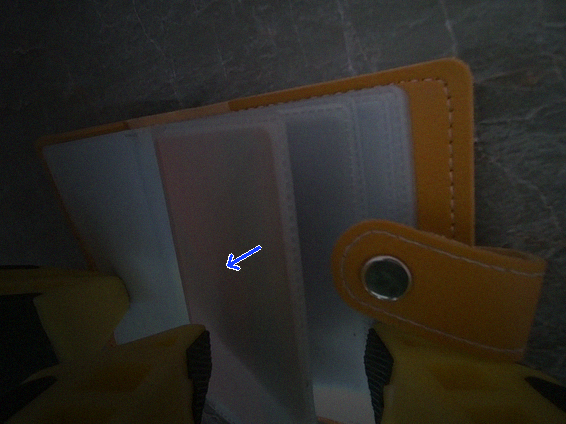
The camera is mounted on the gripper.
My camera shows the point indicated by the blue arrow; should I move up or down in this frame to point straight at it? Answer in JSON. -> {"result": "up"}
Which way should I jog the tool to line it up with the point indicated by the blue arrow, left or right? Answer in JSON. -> {"result": "left"}
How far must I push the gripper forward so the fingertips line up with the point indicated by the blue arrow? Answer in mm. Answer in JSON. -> {"result_mm": 19}
